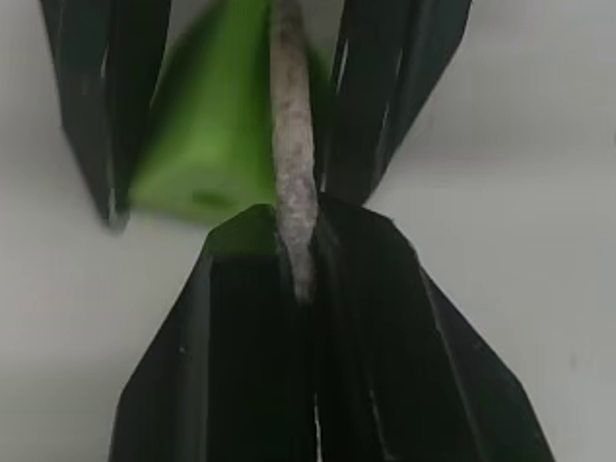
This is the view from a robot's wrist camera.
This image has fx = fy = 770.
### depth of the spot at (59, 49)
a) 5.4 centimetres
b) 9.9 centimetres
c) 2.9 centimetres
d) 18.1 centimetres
b

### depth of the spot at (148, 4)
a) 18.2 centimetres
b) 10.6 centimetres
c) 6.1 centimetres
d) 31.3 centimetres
b

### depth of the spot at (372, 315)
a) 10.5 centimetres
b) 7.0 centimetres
b

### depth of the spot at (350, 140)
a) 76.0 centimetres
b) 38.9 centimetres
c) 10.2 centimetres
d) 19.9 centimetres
c

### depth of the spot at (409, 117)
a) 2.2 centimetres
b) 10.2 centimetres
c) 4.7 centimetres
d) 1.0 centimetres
b

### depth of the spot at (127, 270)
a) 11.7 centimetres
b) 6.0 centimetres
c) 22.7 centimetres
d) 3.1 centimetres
a

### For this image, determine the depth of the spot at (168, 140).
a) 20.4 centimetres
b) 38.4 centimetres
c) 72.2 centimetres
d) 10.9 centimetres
d

